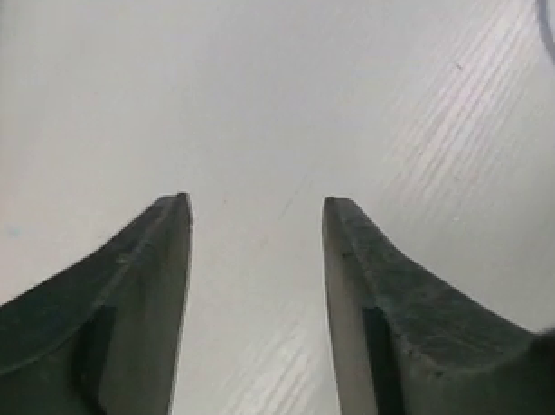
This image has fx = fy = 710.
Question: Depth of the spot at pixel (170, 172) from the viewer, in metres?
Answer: 0.320 metres

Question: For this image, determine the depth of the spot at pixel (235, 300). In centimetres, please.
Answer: 30.5 centimetres

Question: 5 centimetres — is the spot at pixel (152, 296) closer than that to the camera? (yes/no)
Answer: no

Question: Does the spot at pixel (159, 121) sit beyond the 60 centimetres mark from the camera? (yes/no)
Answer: no

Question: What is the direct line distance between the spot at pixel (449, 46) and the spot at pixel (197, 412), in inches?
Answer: 7.4 inches

